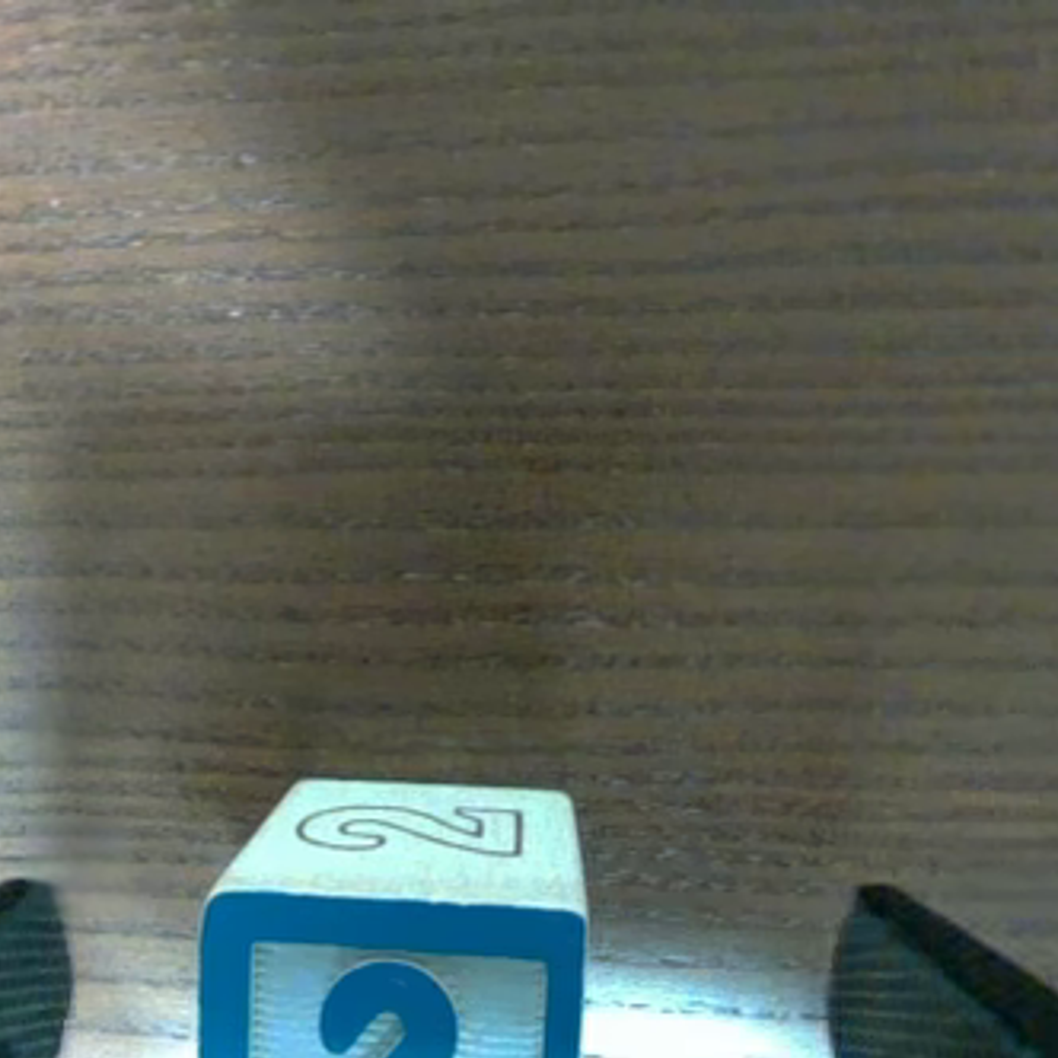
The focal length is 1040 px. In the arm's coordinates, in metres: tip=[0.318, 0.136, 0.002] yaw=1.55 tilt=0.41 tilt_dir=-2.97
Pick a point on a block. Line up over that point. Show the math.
Block: at (393, 928)
Where the gripper would land: (431, 941)
Error right in the picture ≈ -0.002 m
Error up in the picture ≈ 0.007 m
Picture right, in the arm's axes = (cos(yaw), sin(yaw)) = (cos(1.55), sin(1.55)) = (0.021, 1.000)
Picture up, in the arm's axes = (-sin(yaw), cos(yaw)) = (-1.000, 0.021)
Move = error right * picture right + error up * picture up = -0.002 * (0.021, 1.000) + 0.007 * (-1.000, 0.021) = (-0.007, -0.002) m
Goal = tip + move = (0.318, 0.136) + (-0.007, -0.002) = (0.311, 0.134) m
Distance to move = sqrt((-0.007)^2 + (-0.002)^2) = 0.007 m
Lined up already (within 0.02 m)? 0.007 < 0.02, so yes
